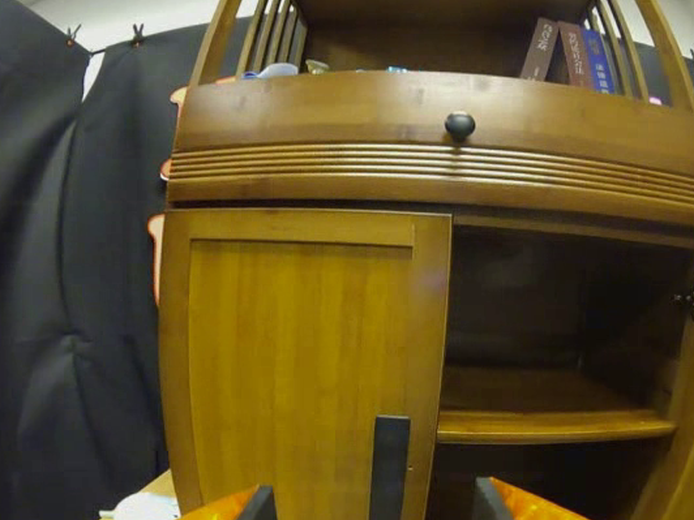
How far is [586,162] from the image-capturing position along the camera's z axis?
0.334m

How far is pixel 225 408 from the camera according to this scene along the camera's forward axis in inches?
14.66

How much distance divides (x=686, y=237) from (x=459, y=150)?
26.0cm

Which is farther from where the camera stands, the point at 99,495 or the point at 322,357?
the point at 99,495

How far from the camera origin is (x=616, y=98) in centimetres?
33.4

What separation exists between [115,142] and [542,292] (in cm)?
115.2

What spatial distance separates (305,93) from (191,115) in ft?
0.424

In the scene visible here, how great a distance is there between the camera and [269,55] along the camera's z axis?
623 millimetres

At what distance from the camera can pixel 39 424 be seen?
754 millimetres

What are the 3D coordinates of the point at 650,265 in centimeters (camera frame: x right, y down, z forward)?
(39.7, -0.2, 44.5)

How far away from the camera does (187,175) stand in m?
0.395

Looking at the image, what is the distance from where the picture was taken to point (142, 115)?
1.019 m

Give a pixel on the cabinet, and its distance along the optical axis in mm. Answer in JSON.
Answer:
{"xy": [441, 164], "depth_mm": 353}

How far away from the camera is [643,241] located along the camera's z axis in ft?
1.091

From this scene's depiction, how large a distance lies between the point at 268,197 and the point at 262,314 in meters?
0.122

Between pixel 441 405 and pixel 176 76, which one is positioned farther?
pixel 176 76

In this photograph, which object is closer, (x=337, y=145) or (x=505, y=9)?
(x=337, y=145)

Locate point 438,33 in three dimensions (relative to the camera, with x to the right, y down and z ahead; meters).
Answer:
(0.191, -0.583, 0.790)
